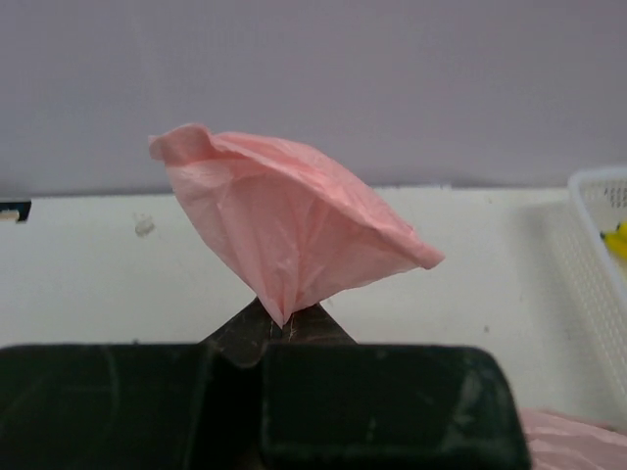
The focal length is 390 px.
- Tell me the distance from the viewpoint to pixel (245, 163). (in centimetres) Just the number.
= 12.0
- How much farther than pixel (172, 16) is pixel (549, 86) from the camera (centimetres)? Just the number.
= 11.3
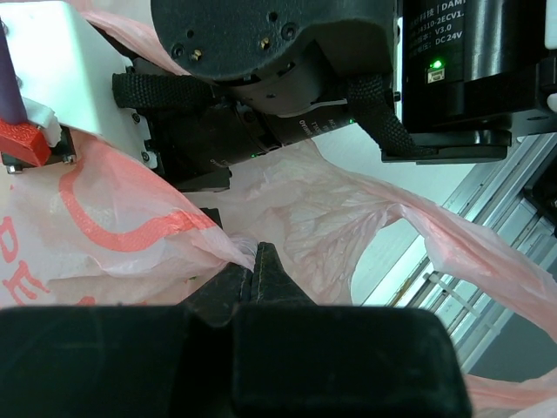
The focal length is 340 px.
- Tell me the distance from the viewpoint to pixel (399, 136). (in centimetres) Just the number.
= 14.4
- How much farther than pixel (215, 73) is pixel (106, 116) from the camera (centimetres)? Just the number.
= 3.9
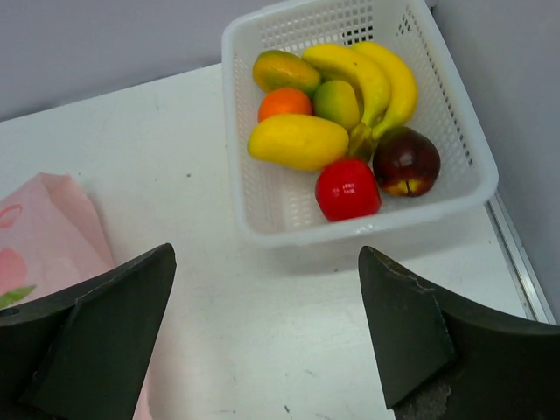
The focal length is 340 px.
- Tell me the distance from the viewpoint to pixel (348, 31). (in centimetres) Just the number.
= 50.1
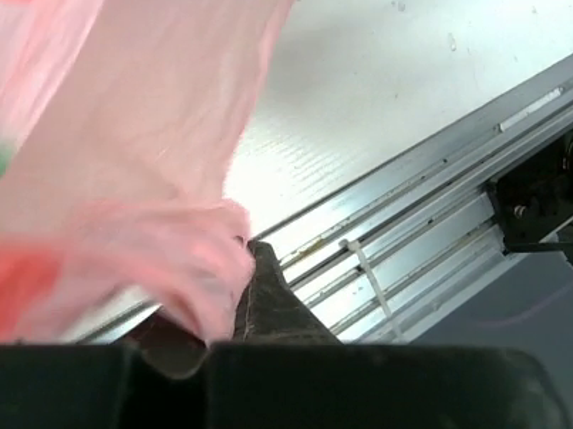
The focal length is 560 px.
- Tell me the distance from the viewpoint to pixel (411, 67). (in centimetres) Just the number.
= 42.7
